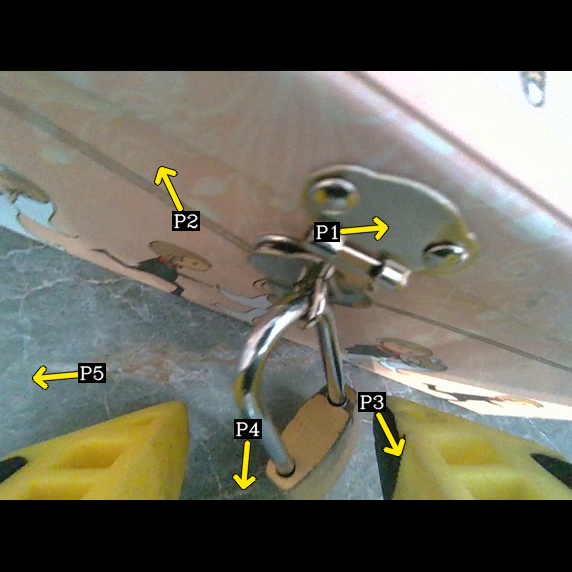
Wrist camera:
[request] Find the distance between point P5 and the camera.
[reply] 8.5 centimeters
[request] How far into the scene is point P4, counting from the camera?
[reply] 9.8 centimeters
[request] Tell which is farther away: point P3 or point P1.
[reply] point P3
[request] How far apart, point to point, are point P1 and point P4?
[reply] 8.8 centimeters
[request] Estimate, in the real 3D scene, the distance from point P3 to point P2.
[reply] 7.0 centimeters
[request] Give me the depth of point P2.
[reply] 4.5 centimeters
